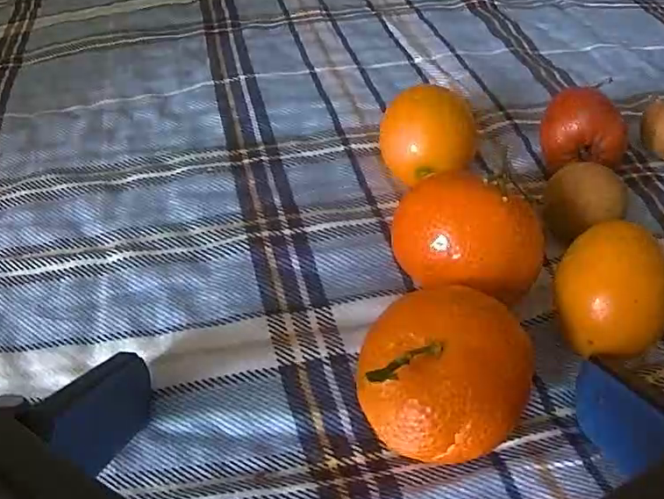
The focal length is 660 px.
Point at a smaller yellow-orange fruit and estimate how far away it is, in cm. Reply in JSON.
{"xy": [425, 131], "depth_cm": 19.3}
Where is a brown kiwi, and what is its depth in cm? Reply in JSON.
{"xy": [584, 199], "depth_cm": 18.0}
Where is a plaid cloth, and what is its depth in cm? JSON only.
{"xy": [155, 152], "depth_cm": 21.9}
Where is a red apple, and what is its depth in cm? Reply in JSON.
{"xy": [584, 126], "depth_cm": 19.9}
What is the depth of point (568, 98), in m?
0.204
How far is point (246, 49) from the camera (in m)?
0.273
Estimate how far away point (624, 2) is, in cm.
33.0
